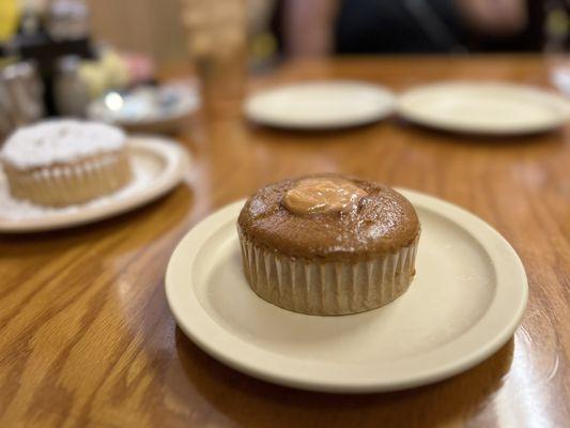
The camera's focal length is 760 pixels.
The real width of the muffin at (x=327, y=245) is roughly 88 mm.
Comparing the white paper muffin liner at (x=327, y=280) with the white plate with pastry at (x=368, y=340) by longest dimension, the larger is the white plate with pastry.
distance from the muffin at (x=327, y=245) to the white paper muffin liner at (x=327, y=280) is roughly 17 mm
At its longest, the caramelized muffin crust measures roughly 90 mm.
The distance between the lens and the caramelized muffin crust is 373 mm.
